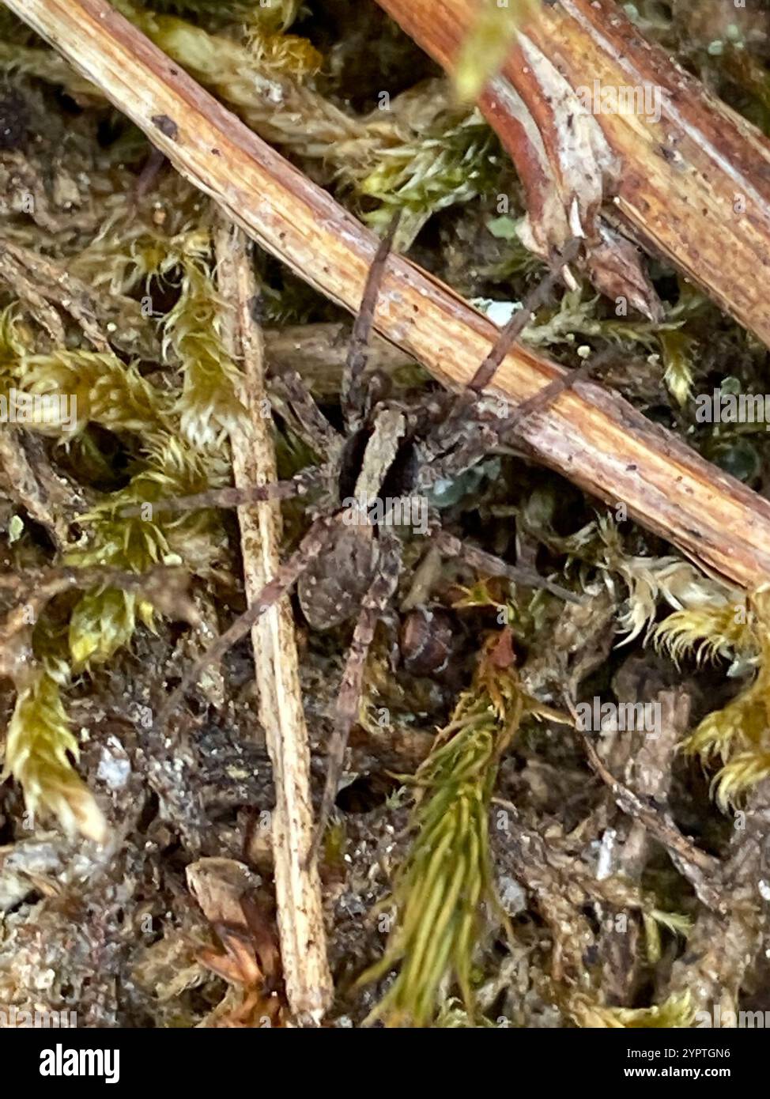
Q1. How far away does the brown spider located at (369, 500) sit from the point where this was shot, in mm? Roughly is fine. Reply in plain English.
A1. Maybe 77 mm.

Q2. Distance of the broken stick located at (276, 664) relative to the brown spider located at (369, 500), in mm? Roughly is fine. Reply in plain English.
A2. I get 9 mm.

Q3. Looking at this photo, what's the depth of the broken stick located at (276, 664), in mm? Roughly is fine. Reply in plain English.
A3. 73 mm.

Q4. Using depth, how far is the spot at pixel (496, 654) from the spot at pixel (707, 604), in mm? Roughly is fine. Reply in plain English.
A4. Best guess: 10 mm.

Q5. How far away from the viewer does the spot at pixel (496, 654) sit, in mm? Roughly is fine. Reply in plain English.
A5. Maybe 75 mm.

